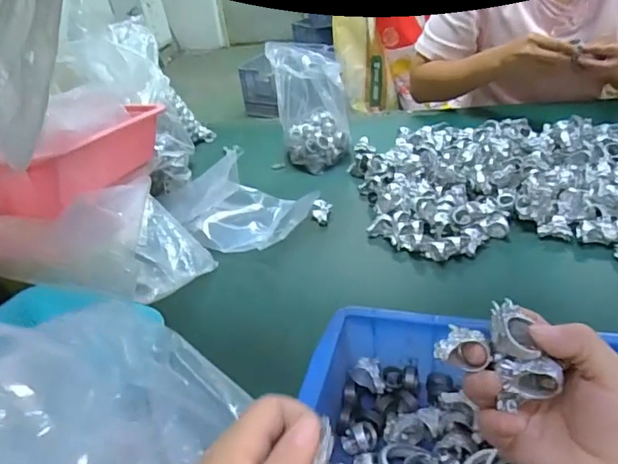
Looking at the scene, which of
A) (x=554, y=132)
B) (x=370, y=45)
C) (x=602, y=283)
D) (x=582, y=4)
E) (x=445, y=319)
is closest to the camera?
(x=445, y=319)

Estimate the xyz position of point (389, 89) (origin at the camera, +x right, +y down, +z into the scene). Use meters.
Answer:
(0.338, -0.598, 2.181)

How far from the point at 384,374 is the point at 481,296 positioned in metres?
0.190

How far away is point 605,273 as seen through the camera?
1.997 feet

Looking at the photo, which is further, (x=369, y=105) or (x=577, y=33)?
(x=369, y=105)

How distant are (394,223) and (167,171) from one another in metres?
0.393

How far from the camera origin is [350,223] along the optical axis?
0.747 metres

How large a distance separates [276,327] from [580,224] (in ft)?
1.326

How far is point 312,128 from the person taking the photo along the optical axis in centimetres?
89.2

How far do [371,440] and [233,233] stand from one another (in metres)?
0.375

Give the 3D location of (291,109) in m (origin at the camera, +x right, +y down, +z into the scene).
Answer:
(-0.030, -0.217, 0.924)

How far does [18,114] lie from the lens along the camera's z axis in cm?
25.6

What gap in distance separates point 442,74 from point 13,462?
34.60 inches

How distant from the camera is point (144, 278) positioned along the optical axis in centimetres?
58.4

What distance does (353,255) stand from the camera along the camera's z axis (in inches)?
27.75

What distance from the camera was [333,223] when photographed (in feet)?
2.465

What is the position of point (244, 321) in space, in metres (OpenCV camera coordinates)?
(-0.077, 0.106, 0.616)

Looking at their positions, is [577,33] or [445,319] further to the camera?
[577,33]

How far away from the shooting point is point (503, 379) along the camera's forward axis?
0.971ft

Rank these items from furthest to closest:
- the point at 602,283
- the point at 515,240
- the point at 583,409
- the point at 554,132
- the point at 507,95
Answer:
the point at 507,95
the point at 554,132
the point at 515,240
the point at 602,283
the point at 583,409

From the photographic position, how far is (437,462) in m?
0.407

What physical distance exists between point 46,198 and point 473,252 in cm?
51.3
